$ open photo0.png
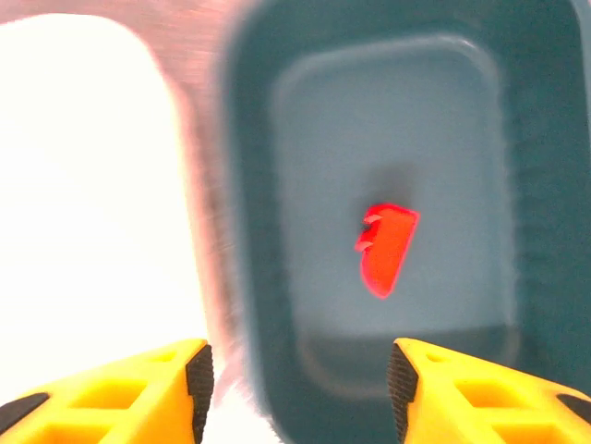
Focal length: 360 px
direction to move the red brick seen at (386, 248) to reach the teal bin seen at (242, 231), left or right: left
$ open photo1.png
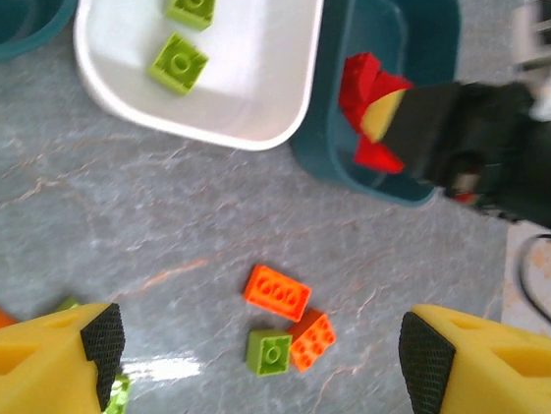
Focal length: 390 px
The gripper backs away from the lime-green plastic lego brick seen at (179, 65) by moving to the right.
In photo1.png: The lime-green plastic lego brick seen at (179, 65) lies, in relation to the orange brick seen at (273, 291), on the left side of it in the image.
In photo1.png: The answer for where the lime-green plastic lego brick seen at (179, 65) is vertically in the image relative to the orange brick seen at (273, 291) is up.
